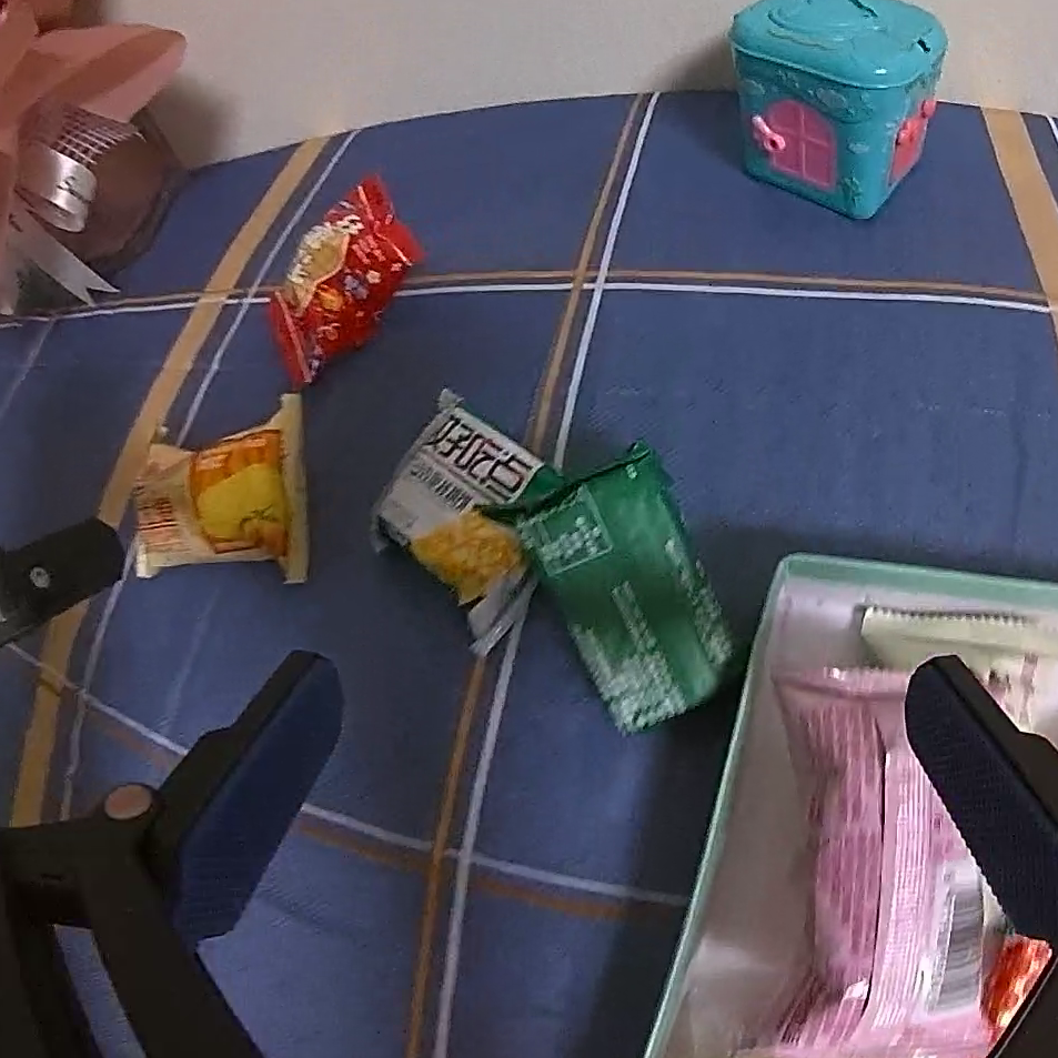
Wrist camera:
If this scene were split into depth-ordered layers for compositing, would the layer for the small red packet at (350, 263) sit below the layer for the green packet at (608, 544)?
=> Yes.
In a mirror-image copy of this picture, where would the small red packet at (350, 263) be relative to the purple packet at (893, 979): left or right?
=> Right.
The teal toy house is not as close as the green packet at (608, 544) to which side edge of the photo, left or right?
=> Left.
If the photo were flipped upside down, which of the green packet at (608, 544) or the purple packet at (893, 979) would end up nearer the bottom edge?
=> The green packet.
Looking from the camera, where would a wedge on the green packet at (608, 544) stop it from drifting sideways into the small red packet at (350, 263), left or right?
=> Left.
Lowering the maximum range of a depth filter until one of the purple packet at (893, 979) or the teal toy house is dropped, which goes first?
=> The teal toy house.
